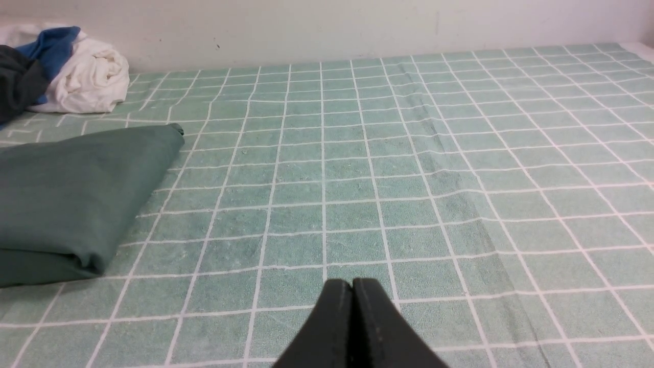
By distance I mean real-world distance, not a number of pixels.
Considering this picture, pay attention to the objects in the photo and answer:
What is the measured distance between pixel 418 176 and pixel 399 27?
0.362 m

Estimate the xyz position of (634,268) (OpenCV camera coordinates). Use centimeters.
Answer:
(20.7, 5.3, 32.3)

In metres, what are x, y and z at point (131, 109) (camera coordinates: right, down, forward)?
(-0.272, -0.110, 0.615)

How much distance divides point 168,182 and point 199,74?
32.2 centimetres

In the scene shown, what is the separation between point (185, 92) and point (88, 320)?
41.2 centimetres

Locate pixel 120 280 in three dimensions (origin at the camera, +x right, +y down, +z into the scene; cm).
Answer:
(-15.9, 6.5, 34.3)

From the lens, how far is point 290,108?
23.18 inches

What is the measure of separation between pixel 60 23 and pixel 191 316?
608 mm

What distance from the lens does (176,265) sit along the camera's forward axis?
35.3cm

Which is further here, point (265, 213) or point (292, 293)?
point (265, 213)

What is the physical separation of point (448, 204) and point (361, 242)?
0.088m

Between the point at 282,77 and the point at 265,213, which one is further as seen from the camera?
the point at 282,77

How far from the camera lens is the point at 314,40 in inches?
28.41

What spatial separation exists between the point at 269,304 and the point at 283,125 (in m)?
0.280

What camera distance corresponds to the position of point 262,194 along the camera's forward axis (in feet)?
1.398

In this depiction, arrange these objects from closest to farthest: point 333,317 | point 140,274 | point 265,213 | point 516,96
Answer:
point 333,317
point 140,274
point 265,213
point 516,96

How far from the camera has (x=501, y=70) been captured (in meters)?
0.659

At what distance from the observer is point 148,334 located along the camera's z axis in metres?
0.300

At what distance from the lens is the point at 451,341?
282mm

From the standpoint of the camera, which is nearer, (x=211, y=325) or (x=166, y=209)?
(x=211, y=325)

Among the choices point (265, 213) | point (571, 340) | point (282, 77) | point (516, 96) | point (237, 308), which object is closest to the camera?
point (571, 340)

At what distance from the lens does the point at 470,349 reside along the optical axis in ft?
0.908

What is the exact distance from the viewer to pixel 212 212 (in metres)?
0.408
